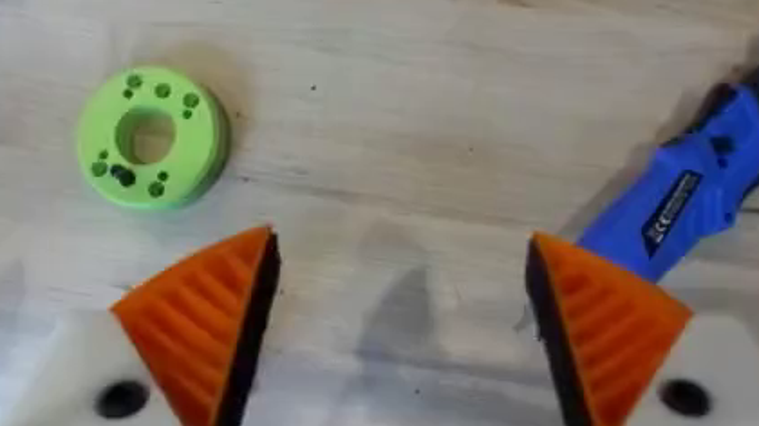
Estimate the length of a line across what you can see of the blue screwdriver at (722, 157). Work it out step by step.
Actual size: about 4.6 cm
Edges: (688, 127), (754, 186)
Size in the image = sqrt((754 - 688)^2 + (186 - 127)^2) = 89 px
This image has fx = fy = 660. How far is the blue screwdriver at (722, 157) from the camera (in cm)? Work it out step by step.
Depth = focal length * actual size / size in the image = 660 * 4.6 / 89 = 34.1 cm
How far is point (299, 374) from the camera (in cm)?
39.1
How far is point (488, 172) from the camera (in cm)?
39.5
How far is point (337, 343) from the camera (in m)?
0.391
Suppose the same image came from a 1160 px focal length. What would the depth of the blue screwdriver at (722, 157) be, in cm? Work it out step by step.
Depth = focal length * actual size / size in the image = 1160 * 4.6 / 89 = 60.0 cm
